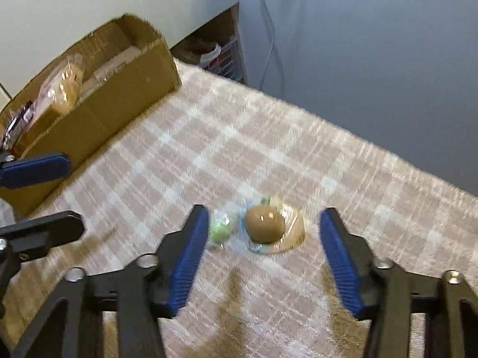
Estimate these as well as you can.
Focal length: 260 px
Input: Which is it in the photo: is the plaid cloth seen at [263, 345] to the left or to the right of the box seen at [149, 76]? Answer in JSON.
Output: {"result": "right"}
Input: To reach the plaid cloth seen at [263, 345], which is stationary, would the box seen at [149, 76] move closer to the camera or farther from the camera? Answer in JSON.
Output: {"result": "closer"}
Input: In image coordinates, must the brown egg-shaped snack move up or down to reach the box seen at [149, 76]? Answer in JSON.
Output: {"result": "up"}
Input: Which horizontal direction does the brown egg-shaped snack take toward the box seen at [149, 76] in this image, right or left? Answer in JSON.
Output: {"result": "left"}
Input: In image coordinates, must the box seen at [149, 76] move up or down to reach the plaid cloth seen at [263, 345]? Answer in JSON.
Output: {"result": "down"}
Input: In terms of width, is the brown egg-shaped snack larger than 1 centimeter? Answer in JSON.
Output: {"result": true}
